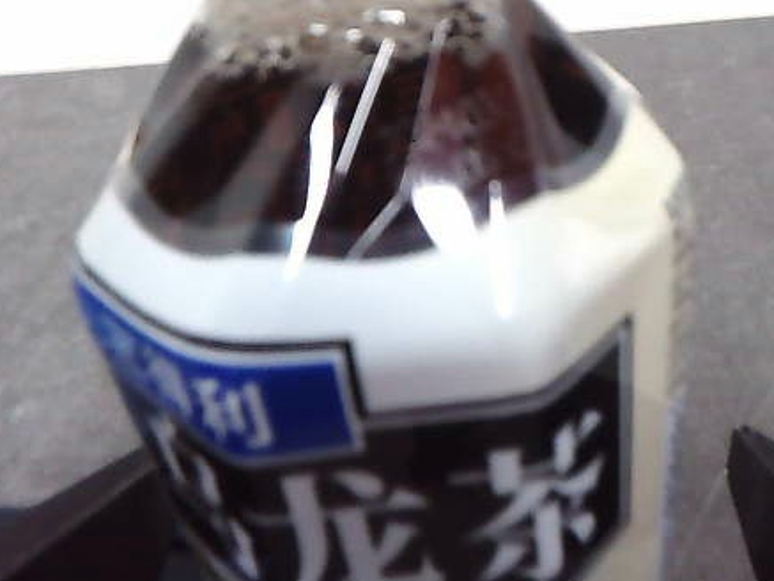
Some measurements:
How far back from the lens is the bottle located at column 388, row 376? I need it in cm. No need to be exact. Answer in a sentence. The distance from the camera to the bottle located at column 388, row 376 is 6 centimeters.
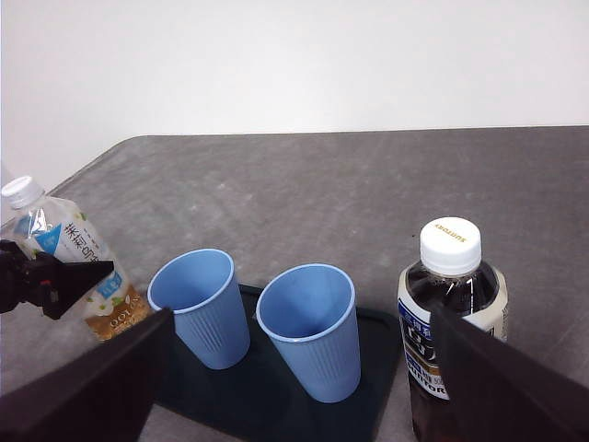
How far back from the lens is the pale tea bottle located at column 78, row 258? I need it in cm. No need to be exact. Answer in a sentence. The distance from the camera to the pale tea bottle located at column 78, row 258 is 42 centimeters.
